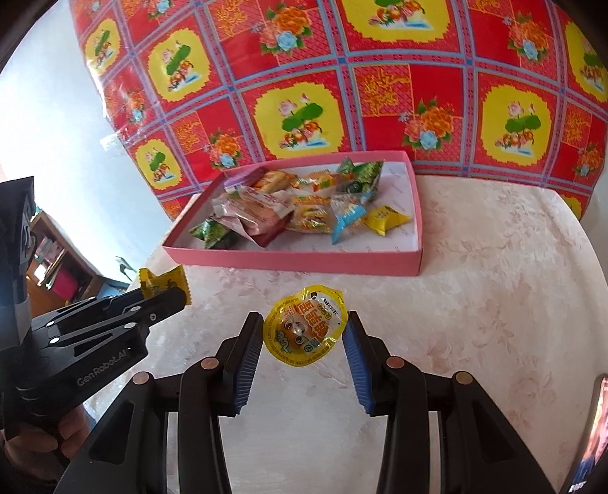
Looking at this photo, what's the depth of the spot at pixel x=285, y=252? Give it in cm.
19.5 cm
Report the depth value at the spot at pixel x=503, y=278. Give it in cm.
15.2 cm
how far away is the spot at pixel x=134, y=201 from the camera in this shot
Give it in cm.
49.2 cm
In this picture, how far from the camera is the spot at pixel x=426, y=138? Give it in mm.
247 mm
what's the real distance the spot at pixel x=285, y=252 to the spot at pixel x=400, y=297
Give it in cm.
10.0 cm
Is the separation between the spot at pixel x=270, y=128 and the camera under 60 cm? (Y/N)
Y
